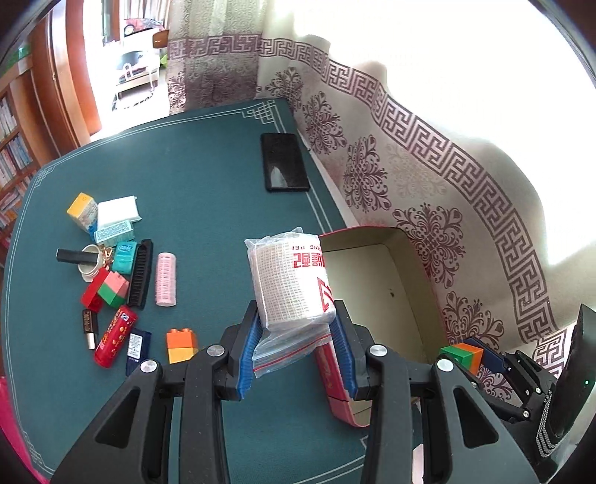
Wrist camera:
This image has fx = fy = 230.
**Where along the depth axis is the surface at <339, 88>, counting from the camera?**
30.0 cm.

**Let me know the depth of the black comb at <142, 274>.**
26.4 cm.

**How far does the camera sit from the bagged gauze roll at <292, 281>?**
10.1 cm.

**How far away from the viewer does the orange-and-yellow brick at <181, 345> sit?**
22.1 cm.

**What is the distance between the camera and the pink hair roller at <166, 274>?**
26.1 cm.

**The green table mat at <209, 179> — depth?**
36.9 cm.

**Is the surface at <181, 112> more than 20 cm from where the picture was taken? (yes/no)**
Yes.

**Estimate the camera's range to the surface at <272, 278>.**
10.3 cm.

